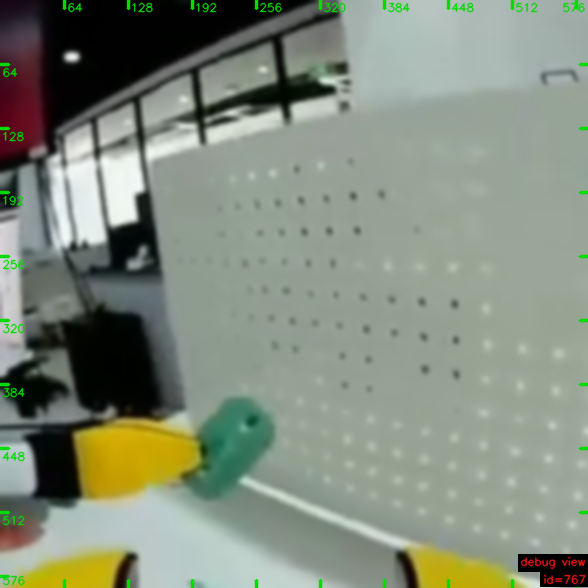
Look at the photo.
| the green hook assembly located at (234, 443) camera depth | 19.2cm |
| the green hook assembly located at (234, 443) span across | 2.7cm |
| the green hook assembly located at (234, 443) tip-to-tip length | 4.1cm |
